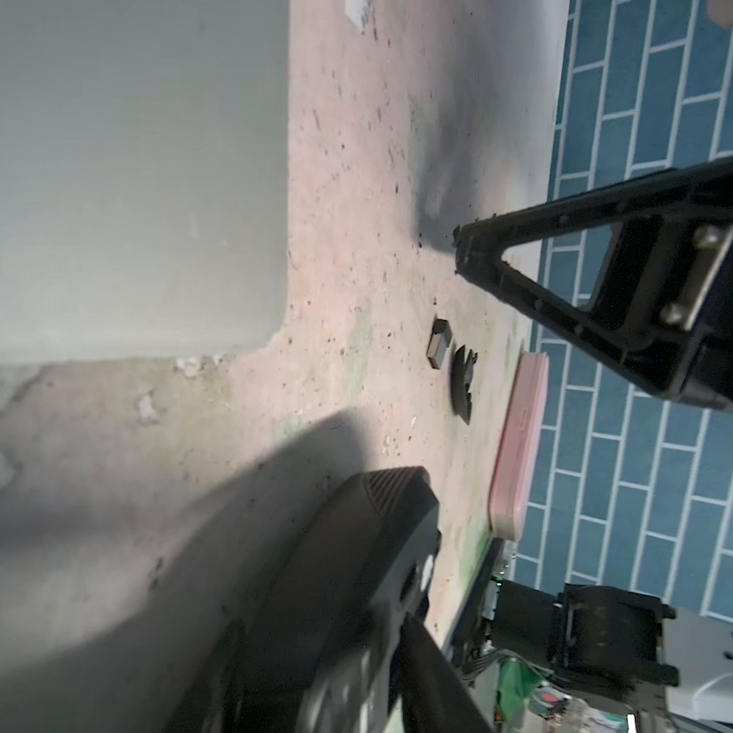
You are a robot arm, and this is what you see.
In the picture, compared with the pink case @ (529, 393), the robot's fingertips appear lower.
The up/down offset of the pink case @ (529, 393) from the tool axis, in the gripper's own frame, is 115 mm down.
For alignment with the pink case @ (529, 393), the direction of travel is right.
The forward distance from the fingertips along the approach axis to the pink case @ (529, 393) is 336 mm.
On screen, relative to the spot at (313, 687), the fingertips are higher.
